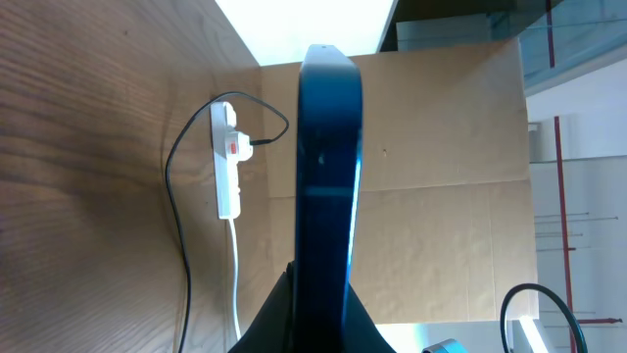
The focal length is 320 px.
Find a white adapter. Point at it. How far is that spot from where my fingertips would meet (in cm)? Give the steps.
Where the fingertips would meet: pixel (312, 289), depth ≈ 9.5 cm
White adapter: pixel (231, 141), depth ≈ 54.4 cm
Forward = object depth - fingertip depth = 54.4 - 9.5 = 44.9 cm
Right of the fingertips ≈ -14.3 cm
Down from the fingertips ≈ -9.4 cm
Total distance = √(forward² + right² + down²) = √(44.9² + (-14.3)² + (-9.4)²) = 48.1 cm
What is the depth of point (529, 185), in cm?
89.7
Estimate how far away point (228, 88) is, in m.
0.67
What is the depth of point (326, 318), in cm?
6.2
